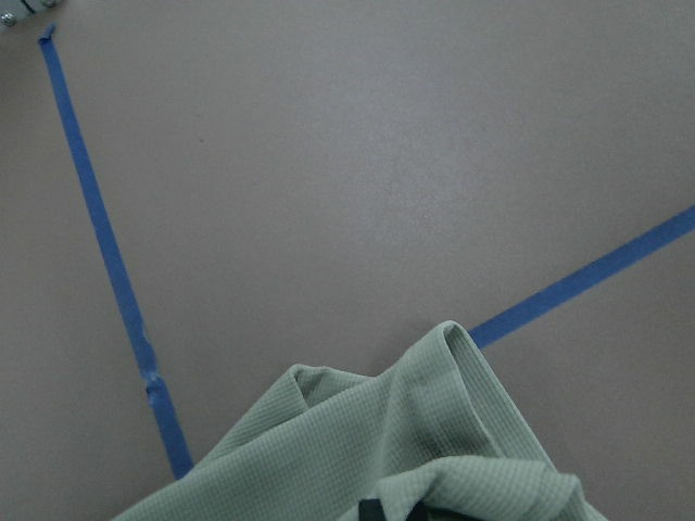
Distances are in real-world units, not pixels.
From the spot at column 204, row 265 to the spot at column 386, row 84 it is 153 mm.
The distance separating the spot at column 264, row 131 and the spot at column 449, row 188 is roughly 117 mm.
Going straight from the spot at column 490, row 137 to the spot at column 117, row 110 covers 239 mm.
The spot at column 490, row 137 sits 278 mm from the camera.
